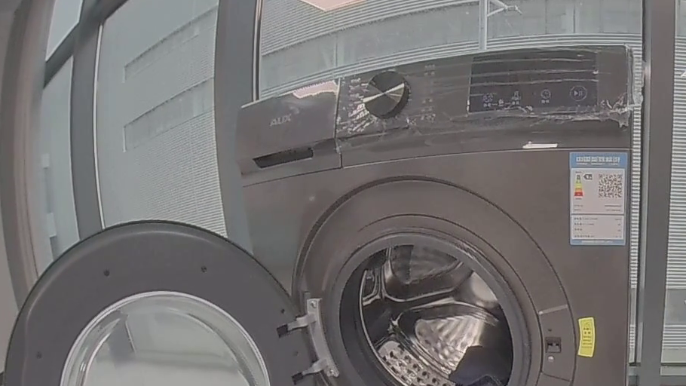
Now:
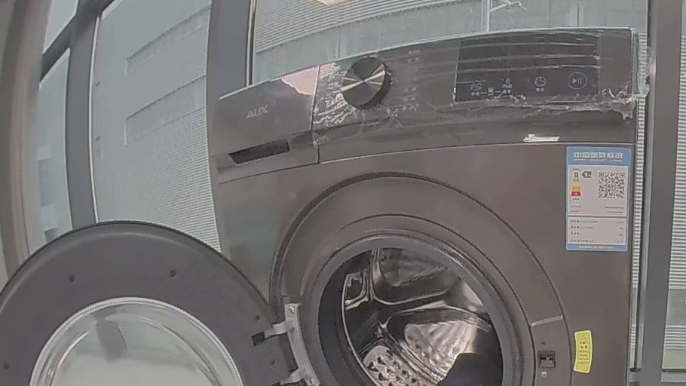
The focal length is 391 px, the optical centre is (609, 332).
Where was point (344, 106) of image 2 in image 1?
[366, 116]
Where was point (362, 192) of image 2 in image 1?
[382, 194]
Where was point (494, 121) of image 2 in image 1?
[503, 130]
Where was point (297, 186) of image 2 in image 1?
[320, 189]
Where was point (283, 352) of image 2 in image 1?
[305, 344]
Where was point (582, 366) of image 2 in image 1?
[586, 351]
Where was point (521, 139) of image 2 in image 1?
[525, 146]
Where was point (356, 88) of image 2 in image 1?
[377, 100]
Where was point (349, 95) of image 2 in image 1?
[371, 106]
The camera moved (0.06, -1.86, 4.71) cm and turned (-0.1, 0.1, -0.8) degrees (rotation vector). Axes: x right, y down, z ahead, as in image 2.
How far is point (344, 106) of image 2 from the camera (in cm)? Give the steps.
Match in image 1: (366, 116)
Lens distortion: too large to triangulate
Estimated depth ≈ 35.6 cm
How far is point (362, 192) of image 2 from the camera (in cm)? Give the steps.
Match in image 1: (382, 194)
Lens distortion: too large to triangulate
Estimated depth ≈ 40.9 cm
